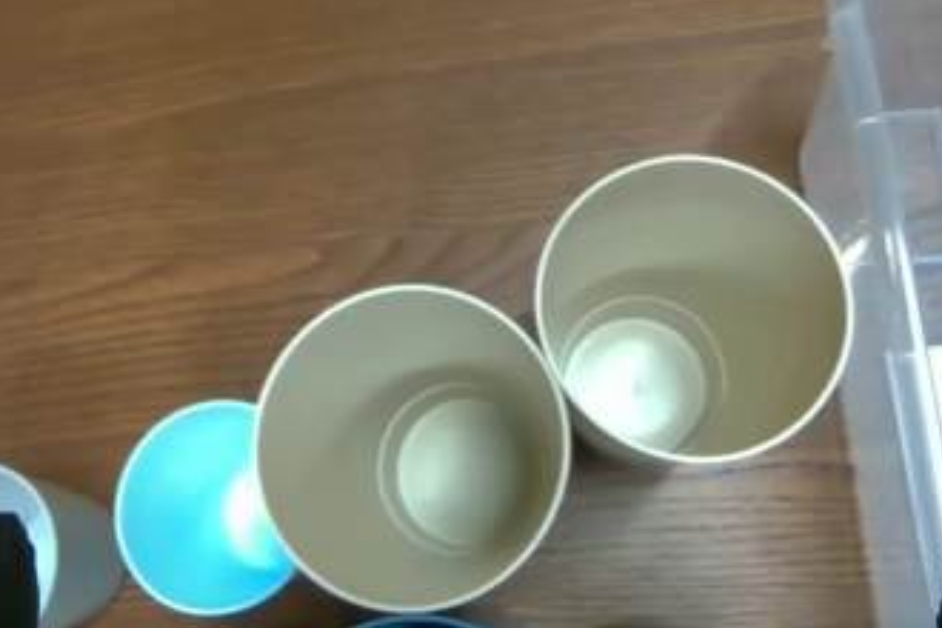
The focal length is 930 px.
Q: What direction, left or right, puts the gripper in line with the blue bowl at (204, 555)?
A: left
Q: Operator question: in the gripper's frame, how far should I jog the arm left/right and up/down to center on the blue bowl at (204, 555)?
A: left by 0.117 meters, then down by 0.204 meters
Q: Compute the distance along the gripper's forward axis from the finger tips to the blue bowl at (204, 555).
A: 0.203 meters
